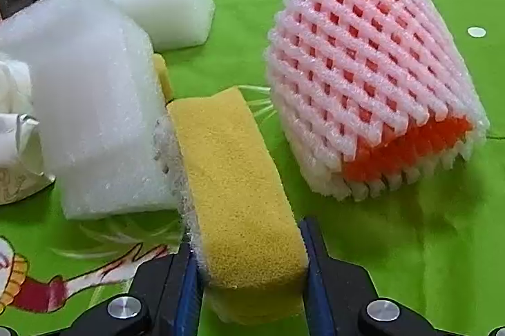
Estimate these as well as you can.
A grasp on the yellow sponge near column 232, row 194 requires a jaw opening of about 2.3 cm.
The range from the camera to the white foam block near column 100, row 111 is 16.1 cm.
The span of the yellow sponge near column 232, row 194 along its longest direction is 6.7 cm.
